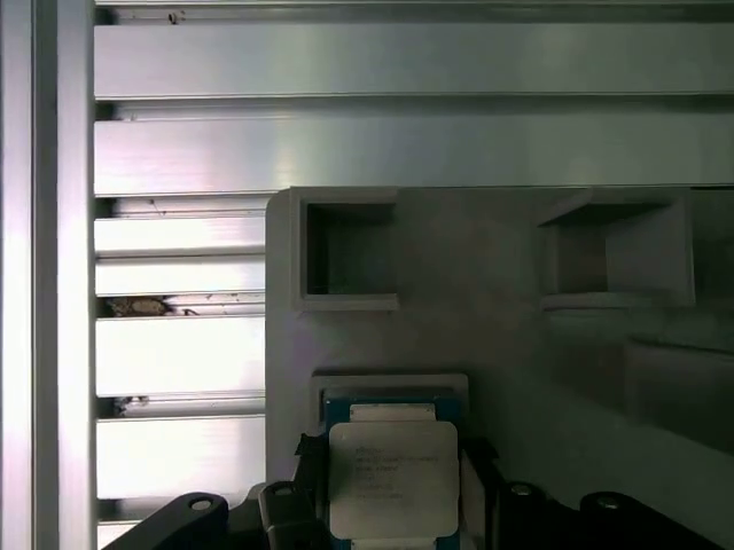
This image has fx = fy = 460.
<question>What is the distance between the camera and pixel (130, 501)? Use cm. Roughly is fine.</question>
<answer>18 cm.</answer>
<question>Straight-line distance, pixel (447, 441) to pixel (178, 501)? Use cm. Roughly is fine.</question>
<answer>8 cm.</answer>
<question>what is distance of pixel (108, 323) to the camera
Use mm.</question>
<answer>178 mm.</answer>
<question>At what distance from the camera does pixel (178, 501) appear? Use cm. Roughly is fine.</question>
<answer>10 cm.</answer>
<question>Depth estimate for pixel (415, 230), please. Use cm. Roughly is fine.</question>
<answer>18 cm.</answer>
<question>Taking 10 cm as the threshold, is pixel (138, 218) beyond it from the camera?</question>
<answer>Yes.</answer>
